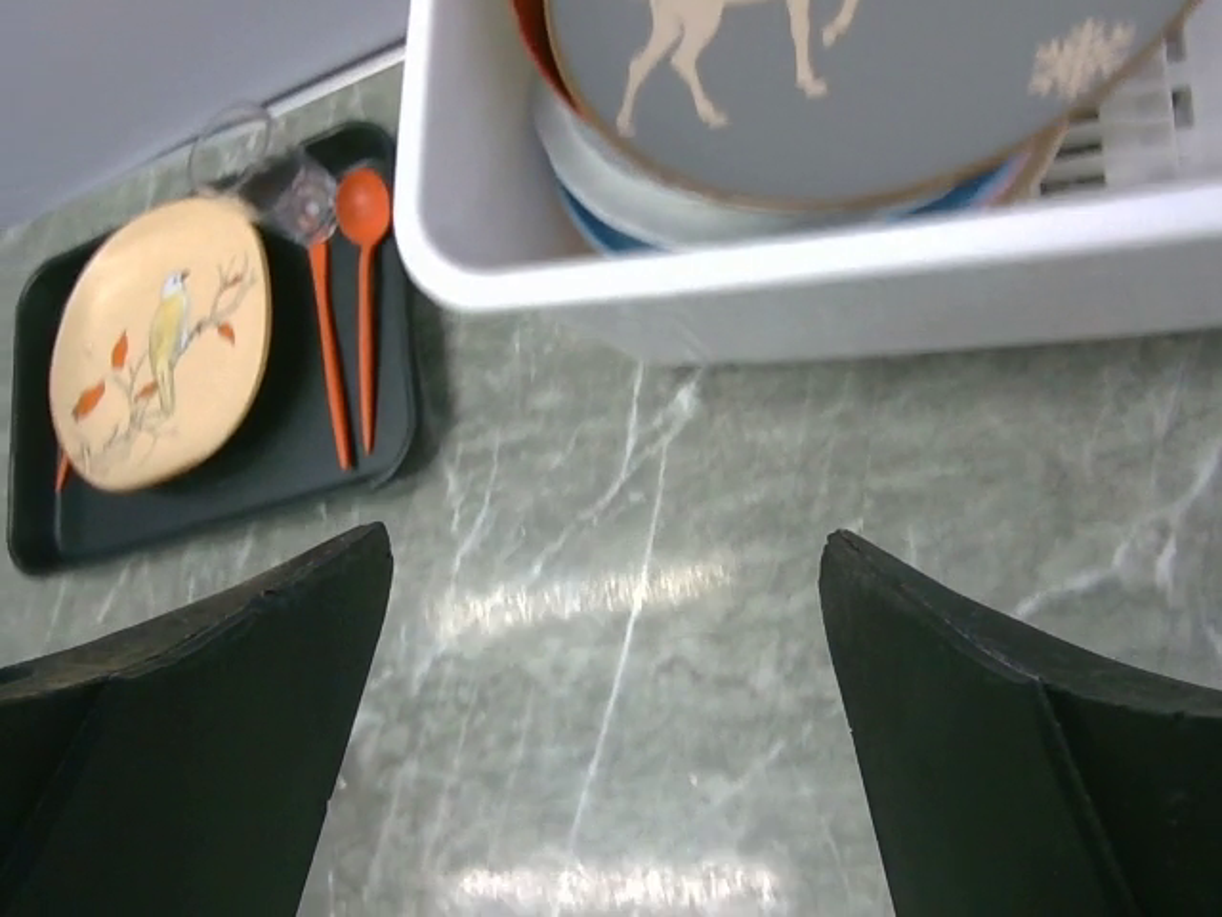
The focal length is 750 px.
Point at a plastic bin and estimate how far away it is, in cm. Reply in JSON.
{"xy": [919, 272], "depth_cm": 19.2}
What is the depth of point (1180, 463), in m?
0.30
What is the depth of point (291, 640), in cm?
10.8
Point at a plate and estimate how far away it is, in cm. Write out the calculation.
Pixel: (760, 104)
Endpoints: (577, 105), (1093, 105)
Size in the image = 1093 - 577 = 516 px
Physical size ≈ 15.7 cm
Depth = focal length * physical size / size in the image = 750 * 15.7 / 516 = 22.8 cm
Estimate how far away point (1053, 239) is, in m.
0.18
